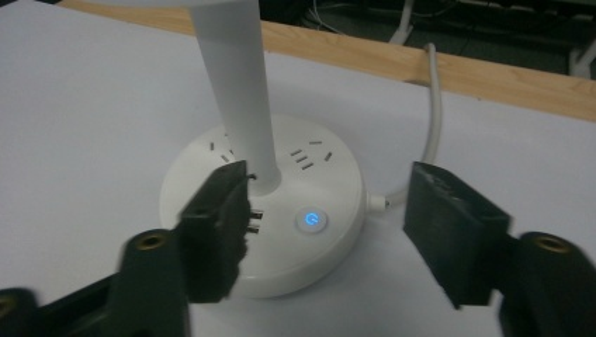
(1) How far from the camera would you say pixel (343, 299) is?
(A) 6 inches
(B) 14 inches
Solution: (A) 6 inches
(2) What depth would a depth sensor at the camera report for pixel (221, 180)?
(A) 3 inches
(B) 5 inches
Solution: (A) 3 inches
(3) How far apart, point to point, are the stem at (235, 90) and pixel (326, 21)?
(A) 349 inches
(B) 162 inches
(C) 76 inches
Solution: (C) 76 inches
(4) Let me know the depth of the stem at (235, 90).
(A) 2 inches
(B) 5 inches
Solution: (B) 5 inches
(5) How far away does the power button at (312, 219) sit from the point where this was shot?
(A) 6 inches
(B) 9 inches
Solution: (A) 6 inches
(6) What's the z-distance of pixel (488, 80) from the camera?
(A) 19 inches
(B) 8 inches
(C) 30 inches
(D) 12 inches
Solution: (D) 12 inches
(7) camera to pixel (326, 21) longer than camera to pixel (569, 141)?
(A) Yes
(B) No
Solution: (A) Yes
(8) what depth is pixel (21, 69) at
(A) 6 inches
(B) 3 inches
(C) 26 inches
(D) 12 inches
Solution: (D) 12 inches
